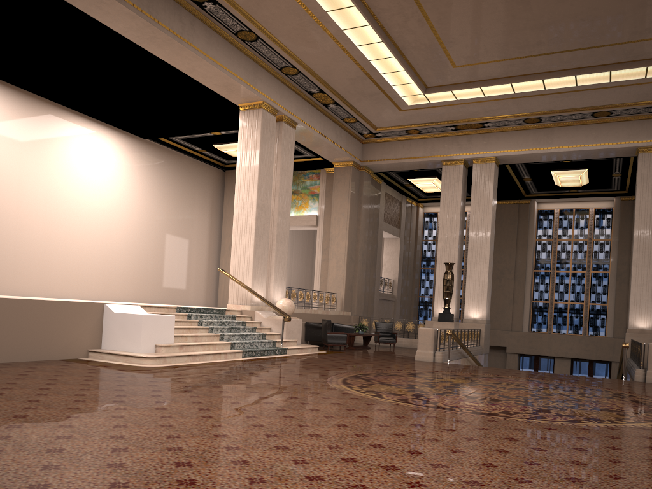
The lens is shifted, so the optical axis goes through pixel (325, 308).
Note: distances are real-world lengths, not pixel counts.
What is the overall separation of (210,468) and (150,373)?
491 cm

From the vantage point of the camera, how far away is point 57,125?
15531mm

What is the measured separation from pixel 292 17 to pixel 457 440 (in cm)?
1046

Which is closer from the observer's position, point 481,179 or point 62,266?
point 62,266

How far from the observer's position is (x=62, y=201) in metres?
15.8

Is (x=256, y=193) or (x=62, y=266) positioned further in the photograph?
(x=62, y=266)

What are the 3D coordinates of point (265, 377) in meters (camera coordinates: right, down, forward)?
(-0.92, 1.04, 8.52)

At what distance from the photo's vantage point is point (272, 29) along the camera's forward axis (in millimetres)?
12619

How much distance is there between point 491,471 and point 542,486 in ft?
1.23

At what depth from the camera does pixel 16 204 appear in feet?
47.9

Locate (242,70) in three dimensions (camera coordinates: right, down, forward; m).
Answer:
(-2.00, -5.69, 13.42)

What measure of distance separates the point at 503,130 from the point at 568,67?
13.2 feet

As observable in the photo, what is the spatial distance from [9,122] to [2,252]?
3.32m

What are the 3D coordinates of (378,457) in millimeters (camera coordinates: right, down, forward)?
(387, 1094, 4129)

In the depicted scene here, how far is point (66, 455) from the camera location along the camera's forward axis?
3.69 metres

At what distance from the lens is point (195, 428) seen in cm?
473

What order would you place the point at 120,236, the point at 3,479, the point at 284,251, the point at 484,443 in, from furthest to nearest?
the point at 120,236 → the point at 284,251 → the point at 484,443 → the point at 3,479

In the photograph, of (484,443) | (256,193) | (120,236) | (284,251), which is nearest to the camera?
(484,443)

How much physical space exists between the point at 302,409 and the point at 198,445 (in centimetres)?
190

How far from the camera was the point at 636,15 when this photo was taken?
11.4 meters

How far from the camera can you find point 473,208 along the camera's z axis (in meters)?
18.4

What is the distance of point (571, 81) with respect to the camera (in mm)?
14343
